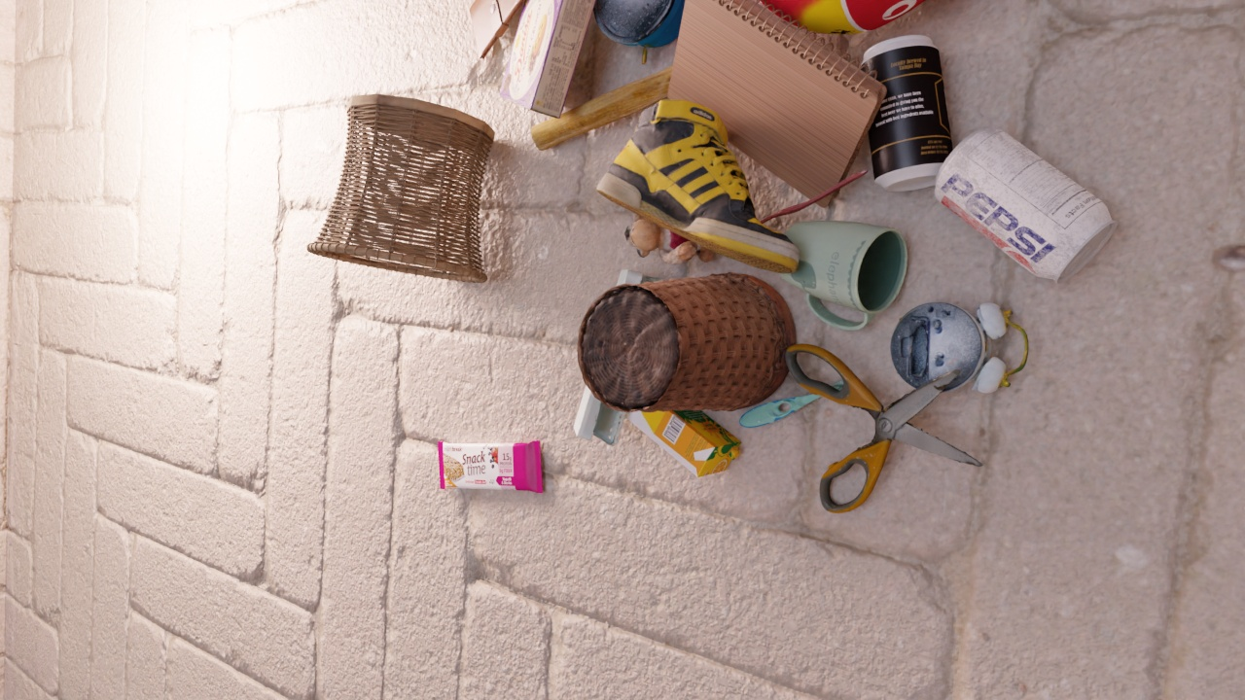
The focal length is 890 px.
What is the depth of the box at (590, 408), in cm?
101.8
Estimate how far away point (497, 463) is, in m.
1.204
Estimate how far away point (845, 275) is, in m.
0.832
